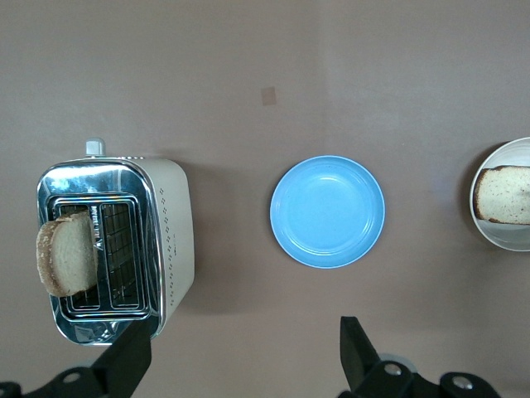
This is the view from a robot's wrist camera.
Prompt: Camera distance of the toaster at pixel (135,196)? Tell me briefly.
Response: It's 39.8 centimeters away.

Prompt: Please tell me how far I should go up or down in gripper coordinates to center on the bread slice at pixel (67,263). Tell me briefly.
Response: Shift 3.1 centimeters down.

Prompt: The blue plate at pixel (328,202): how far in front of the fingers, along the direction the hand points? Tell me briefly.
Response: 41.0 centimeters.

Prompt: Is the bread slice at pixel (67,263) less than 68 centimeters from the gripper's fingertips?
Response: yes

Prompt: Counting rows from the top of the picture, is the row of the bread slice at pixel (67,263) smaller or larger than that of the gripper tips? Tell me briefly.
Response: The row number is smaller for the bread slice at pixel (67,263).

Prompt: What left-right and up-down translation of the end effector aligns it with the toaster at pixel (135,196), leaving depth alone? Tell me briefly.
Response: Slide 15.4 centimeters to the left and 4.8 centimeters up.

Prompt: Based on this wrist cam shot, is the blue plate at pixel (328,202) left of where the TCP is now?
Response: no

